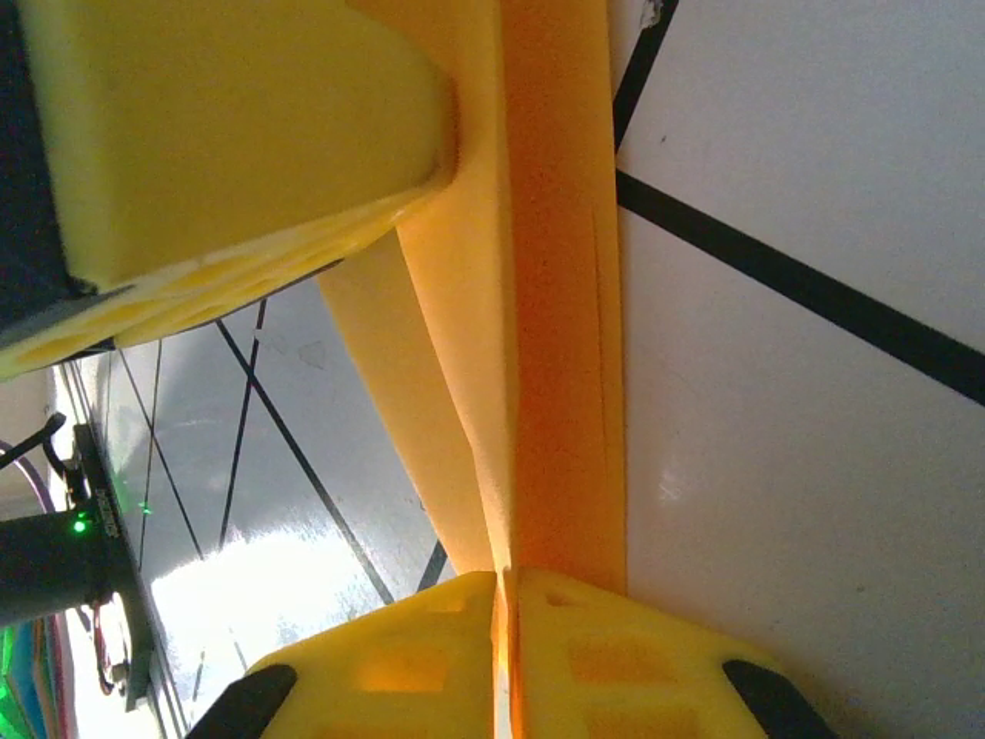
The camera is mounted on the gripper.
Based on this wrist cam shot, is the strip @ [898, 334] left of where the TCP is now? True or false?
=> false
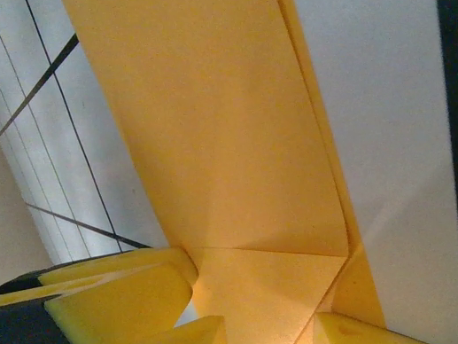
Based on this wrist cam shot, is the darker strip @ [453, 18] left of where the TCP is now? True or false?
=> false
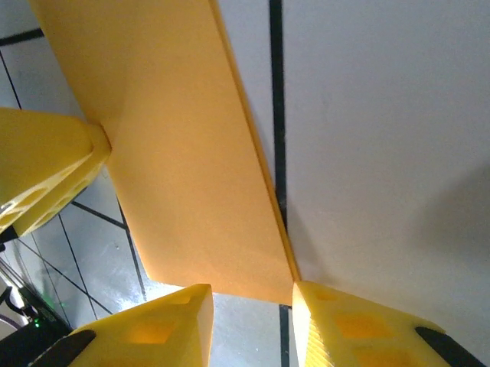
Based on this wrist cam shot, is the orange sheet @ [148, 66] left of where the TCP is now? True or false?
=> true
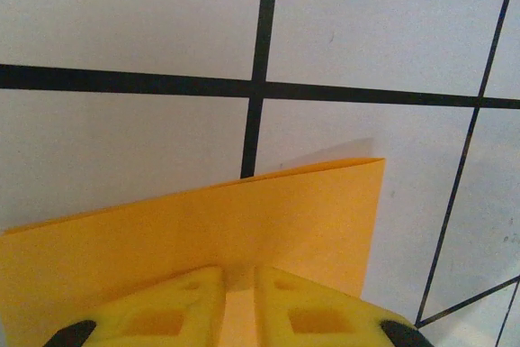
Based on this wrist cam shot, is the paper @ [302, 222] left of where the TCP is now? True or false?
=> false
